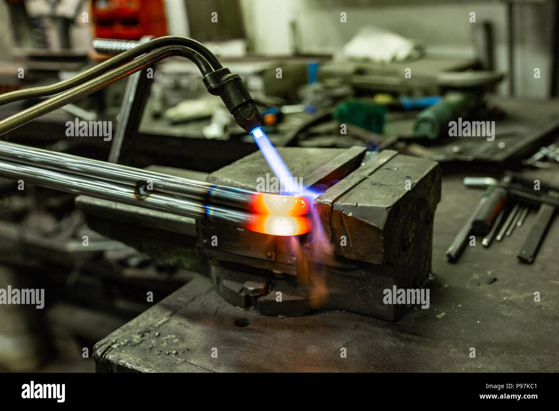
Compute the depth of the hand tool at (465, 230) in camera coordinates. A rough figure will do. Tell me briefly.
Roughly 862 millimetres.
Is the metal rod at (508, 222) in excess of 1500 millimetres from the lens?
no
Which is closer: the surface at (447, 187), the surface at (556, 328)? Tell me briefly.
Closer: the surface at (556, 328)
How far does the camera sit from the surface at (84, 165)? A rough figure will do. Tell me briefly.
Approximately 709 millimetres.
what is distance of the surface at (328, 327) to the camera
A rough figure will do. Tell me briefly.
Estimated at 720 millimetres.
